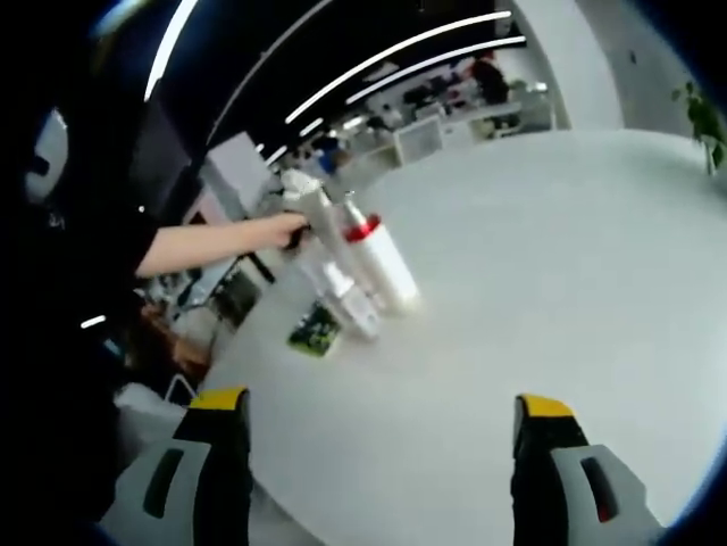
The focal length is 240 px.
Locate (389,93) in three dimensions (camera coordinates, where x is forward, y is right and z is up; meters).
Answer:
(3.449, 0.204, 3.534)

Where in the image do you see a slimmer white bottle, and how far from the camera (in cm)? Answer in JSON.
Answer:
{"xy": [351, 303], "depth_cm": 26.3}

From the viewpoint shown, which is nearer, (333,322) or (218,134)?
(333,322)

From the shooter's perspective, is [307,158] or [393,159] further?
[307,158]

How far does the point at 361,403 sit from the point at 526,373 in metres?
0.168

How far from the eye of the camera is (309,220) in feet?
0.926

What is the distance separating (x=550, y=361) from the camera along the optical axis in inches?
6.58

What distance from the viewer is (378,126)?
12.834 ft

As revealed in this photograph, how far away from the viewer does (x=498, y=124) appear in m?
2.049

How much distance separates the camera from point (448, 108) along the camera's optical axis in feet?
10.949

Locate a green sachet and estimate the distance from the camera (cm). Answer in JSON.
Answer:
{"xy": [315, 330], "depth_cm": 37.2}

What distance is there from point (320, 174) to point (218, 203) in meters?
2.568

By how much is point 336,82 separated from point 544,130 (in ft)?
12.884

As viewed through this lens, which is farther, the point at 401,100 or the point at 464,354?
the point at 401,100

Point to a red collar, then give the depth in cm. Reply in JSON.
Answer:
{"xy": [364, 229], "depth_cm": 24.8}

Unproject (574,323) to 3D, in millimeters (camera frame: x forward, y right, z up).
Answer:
(175, 191, -38)

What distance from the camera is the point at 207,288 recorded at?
0.609 metres

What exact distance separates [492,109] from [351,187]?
1.924 m

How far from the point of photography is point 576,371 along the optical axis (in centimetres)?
14.4

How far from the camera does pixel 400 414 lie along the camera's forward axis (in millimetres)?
207
